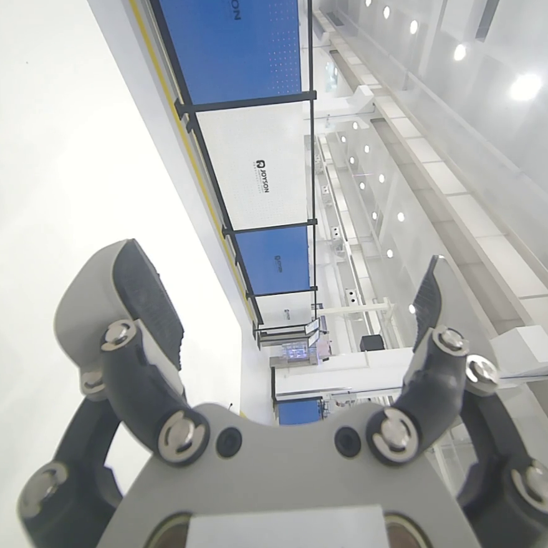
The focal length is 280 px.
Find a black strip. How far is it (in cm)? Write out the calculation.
Location: (310, 94)
Edge pixels: (183, 110), (316, 94)
Apparent size = √((316 - 183)² + (110 - 94)²) = 134 px
True size ≈ 103.7 cm
Distance = focal length × true size / apparent size = 280 × 103.7 / 134 = 216.7 cm
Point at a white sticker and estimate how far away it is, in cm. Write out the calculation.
Location: (330, 528)
Edge pixels: (188, 529), (384, 529)
Apparent size = 384 - 188 = 196 px
True size ≈ 3.2 cm
Distance = focal length × true size / apparent size = 280 × 3.2 / 196 = 4.6 cm
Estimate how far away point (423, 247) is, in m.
4.731
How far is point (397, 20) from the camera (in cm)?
488.6
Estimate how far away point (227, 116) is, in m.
2.242
